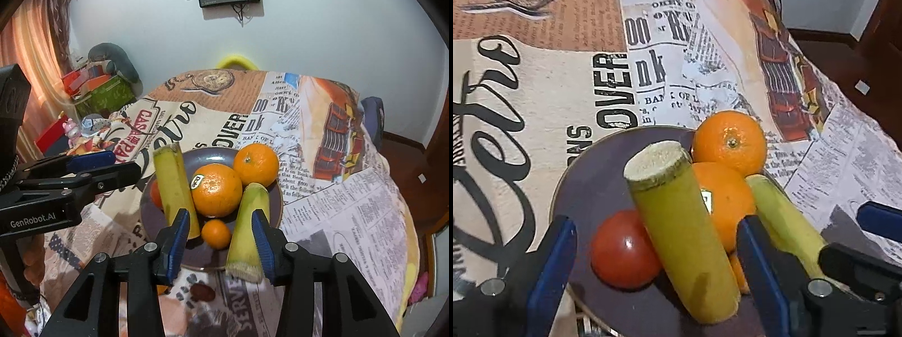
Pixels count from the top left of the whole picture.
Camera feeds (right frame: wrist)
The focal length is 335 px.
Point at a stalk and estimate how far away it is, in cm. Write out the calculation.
Pixel: (682, 234)
Edge pixels: (653, 245), (713, 222)
Size in the image = √((713 - 653)² + (245 - 222)²) = 64 px
Actual size ≈ 3.5 cm
Depth = focal length × actual size / size in the image = 335 × 3.5 / 64 = 18.3 cm
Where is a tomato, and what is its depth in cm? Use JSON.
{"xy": [625, 248], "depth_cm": 18.3}
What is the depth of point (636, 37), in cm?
41.5
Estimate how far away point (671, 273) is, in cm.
17.7
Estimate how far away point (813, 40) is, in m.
1.89
